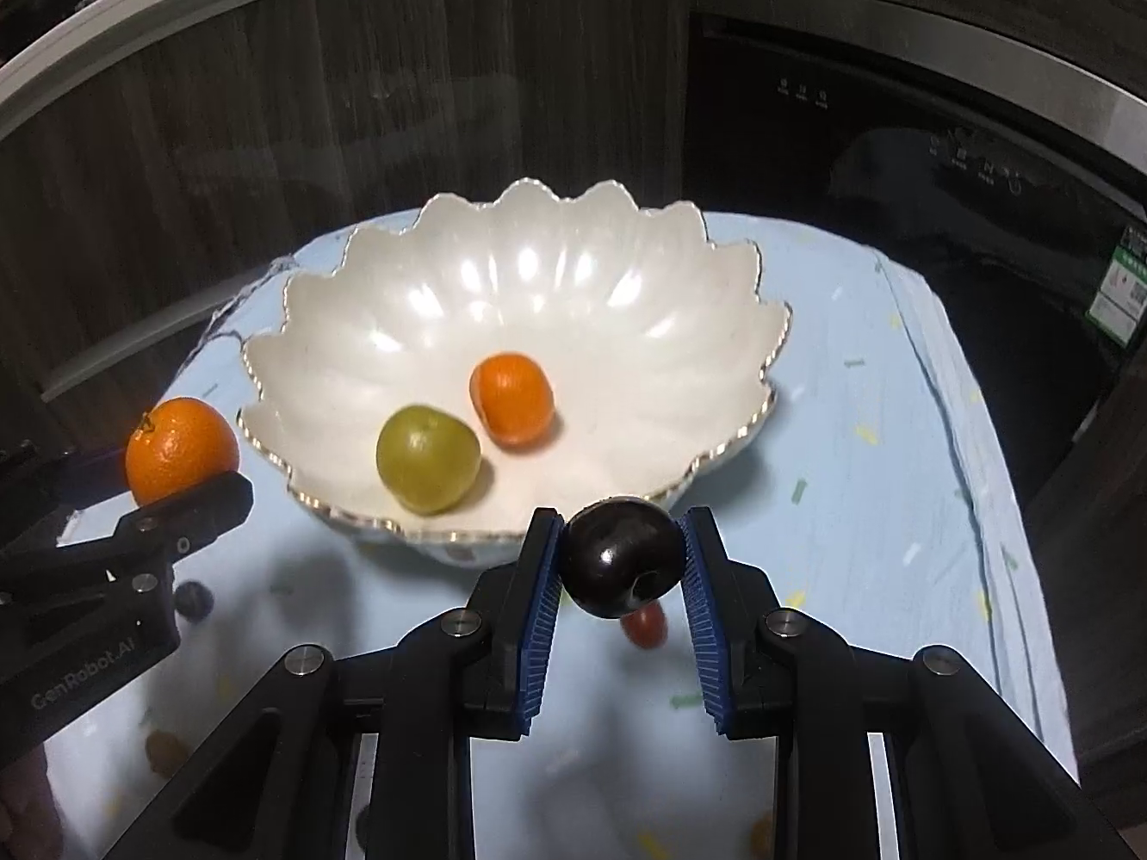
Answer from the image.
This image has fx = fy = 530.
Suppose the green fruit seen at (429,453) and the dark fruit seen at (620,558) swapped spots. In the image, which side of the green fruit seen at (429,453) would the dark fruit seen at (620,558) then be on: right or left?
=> Left
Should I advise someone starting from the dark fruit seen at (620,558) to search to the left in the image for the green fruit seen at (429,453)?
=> Yes
